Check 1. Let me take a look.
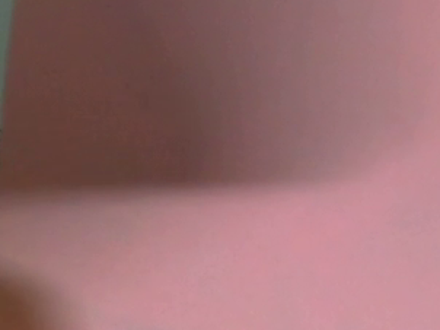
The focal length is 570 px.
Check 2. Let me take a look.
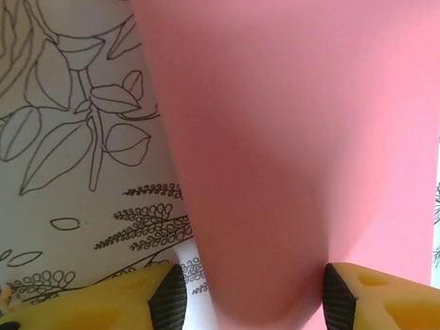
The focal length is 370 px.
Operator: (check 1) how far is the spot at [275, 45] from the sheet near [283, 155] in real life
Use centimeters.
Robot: It comes to 2.2 centimeters.
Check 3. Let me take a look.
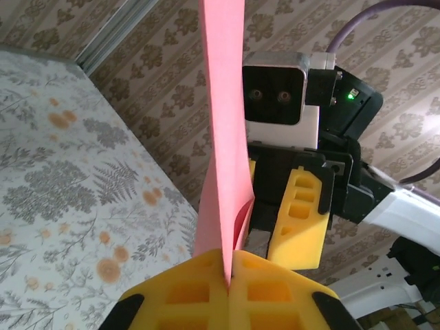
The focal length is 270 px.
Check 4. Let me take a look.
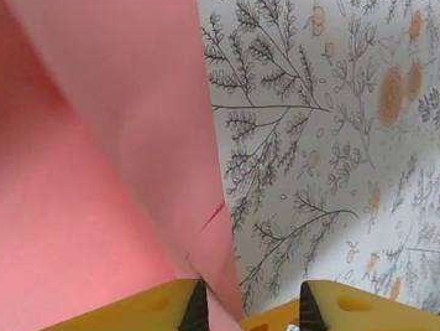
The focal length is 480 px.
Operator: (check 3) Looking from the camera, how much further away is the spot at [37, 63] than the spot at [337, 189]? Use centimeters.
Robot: Just about 38.0 centimeters.
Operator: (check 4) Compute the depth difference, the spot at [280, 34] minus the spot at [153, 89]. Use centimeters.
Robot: Depth difference is 4.8 centimeters.
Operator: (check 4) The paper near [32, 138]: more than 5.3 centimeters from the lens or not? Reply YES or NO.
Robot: YES
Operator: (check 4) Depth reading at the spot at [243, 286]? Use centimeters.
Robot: Approximately 21.6 centimeters.
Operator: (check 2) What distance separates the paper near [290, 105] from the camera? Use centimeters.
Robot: About 8.4 centimeters.
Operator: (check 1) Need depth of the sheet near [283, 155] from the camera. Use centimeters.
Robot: About 11.7 centimeters.
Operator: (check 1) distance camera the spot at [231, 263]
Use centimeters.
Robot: The camera is 11.8 centimeters from the spot at [231, 263].
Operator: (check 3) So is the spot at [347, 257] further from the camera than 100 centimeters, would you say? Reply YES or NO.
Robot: NO
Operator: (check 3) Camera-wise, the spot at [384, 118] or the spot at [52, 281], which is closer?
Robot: It's the spot at [52, 281].
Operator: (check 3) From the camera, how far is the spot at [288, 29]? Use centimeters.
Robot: Approximately 65.5 centimeters.
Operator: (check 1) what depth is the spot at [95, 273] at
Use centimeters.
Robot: It's about 10.3 centimeters away.
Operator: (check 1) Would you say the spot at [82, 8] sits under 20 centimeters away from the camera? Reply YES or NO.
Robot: YES
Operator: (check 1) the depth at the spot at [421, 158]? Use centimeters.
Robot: Depth: 14.0 centimeters.
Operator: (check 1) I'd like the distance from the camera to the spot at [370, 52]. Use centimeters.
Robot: Somewhere near 12.1 centimeters.
